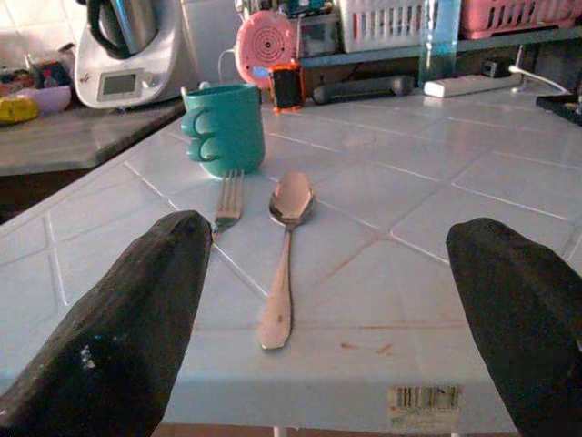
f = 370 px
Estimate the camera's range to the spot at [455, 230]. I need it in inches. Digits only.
3.9
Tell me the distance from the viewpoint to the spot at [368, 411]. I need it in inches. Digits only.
6.9
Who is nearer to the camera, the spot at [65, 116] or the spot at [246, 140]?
spot at [246, 140]
